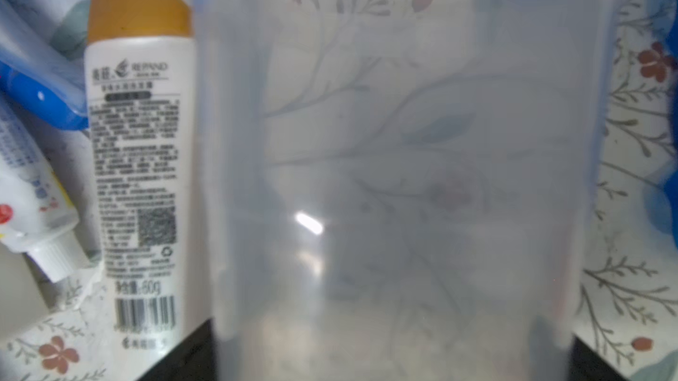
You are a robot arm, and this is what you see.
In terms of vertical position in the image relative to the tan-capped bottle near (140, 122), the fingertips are further down.
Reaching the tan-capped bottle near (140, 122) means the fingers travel 8.8cm to the left, 4.7cm up and 4.3cm forward.
